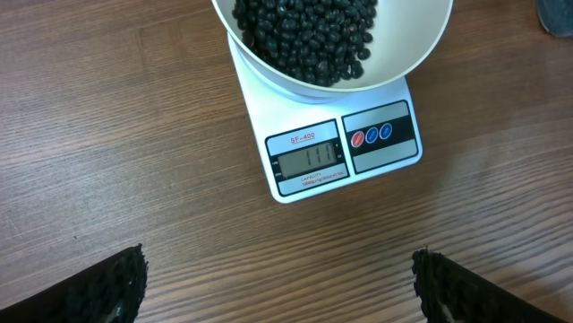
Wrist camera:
- how long the display is? Answer in centimetres. Digits only.
= 5.1
- Roughly how far is the display at x=315, y=157 from the white bowl at x=410, y=21 in the actual scene? Answer in centimetres. Digits only.
= 13.3
- I'm curious how wide the display is. Answer in centimetres. Digits only.
= 2.0
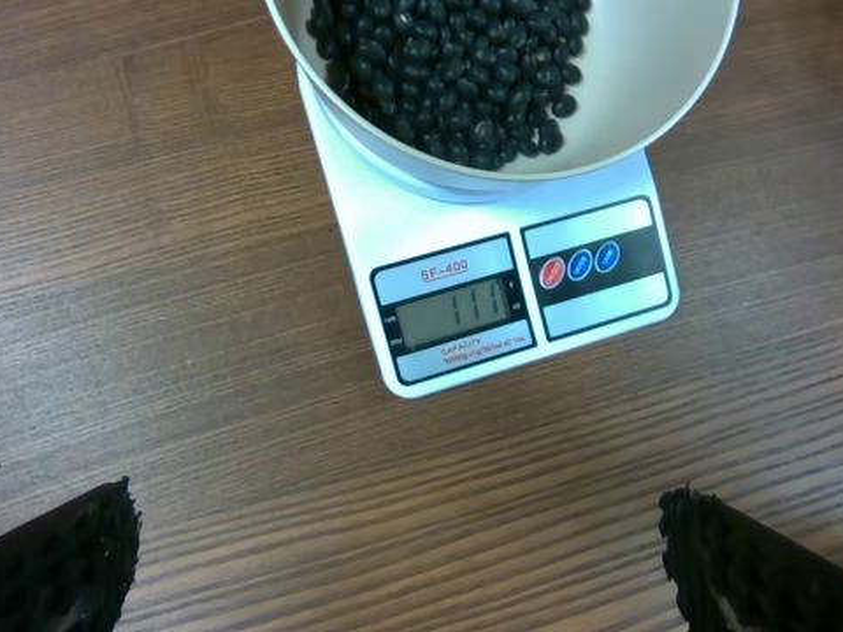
- Roughly how far is the display at x=466, y=308 from the scale at x=504, y=280 in the actual scene? Answer in centimetres. Digits only.
= 2.2
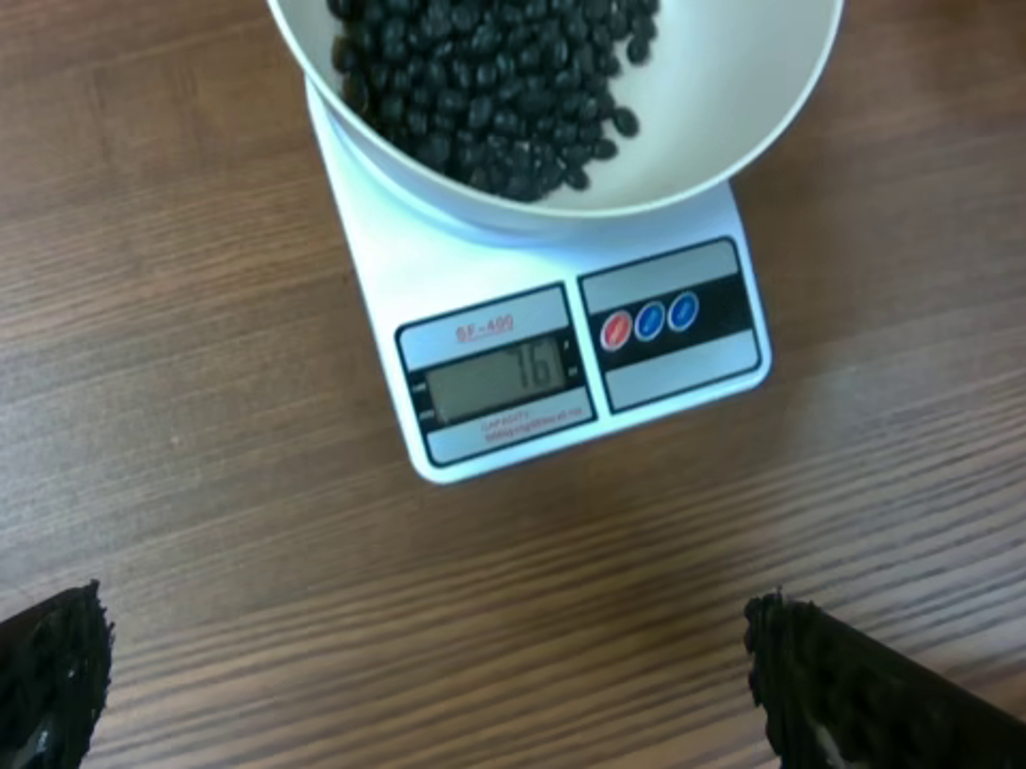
- Roughly how far is the display at x=494, y=381 from the white bowl at x=727, y=82 in the actual scene? Answer in centimetres. Digits only.
= 12.9
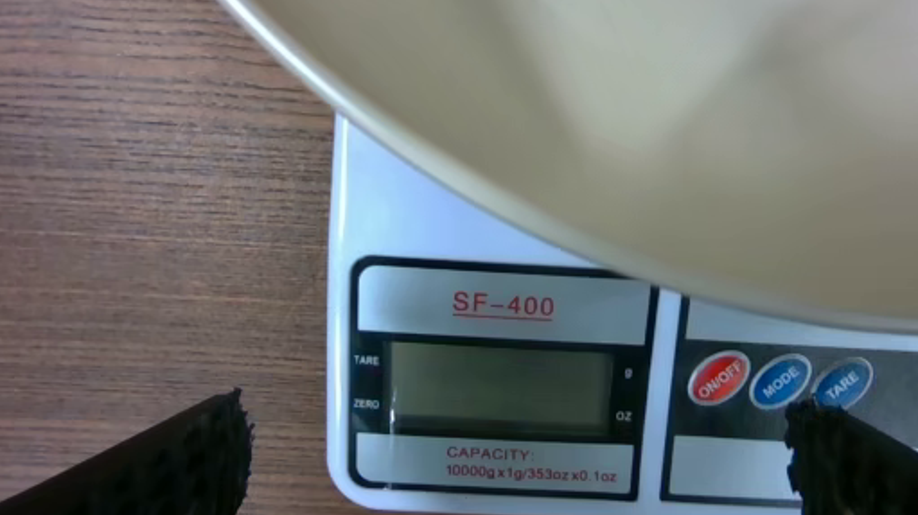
- Roughly how far is the scale at x=554, y=393 from the display at x=469, y=388 in the actual scene? Answer in centimetres. Digits only.
= 1.9
